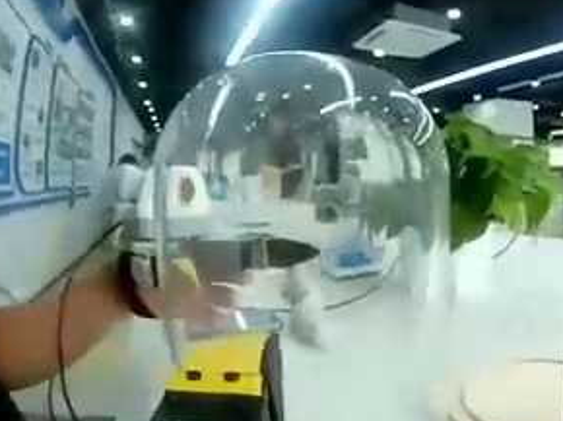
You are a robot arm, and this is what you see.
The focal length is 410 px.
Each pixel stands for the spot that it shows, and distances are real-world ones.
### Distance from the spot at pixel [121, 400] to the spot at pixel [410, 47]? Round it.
Around 4.6 metres.

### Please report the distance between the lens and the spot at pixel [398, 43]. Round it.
Estimated at 4.2 metres.

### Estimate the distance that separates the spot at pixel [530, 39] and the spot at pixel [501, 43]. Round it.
~0.3 metres

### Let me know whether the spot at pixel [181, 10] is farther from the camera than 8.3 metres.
no

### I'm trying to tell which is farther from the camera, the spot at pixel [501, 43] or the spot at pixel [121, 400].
My answer is the spot at pixel [501, 43].

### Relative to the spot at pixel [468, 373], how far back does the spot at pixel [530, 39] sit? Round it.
The spot at pixel [530, 39] is farther by 3.2 metres.

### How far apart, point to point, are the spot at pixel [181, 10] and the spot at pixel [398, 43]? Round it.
Straight line: 2.5 metres.

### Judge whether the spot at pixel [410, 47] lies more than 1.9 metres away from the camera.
yes

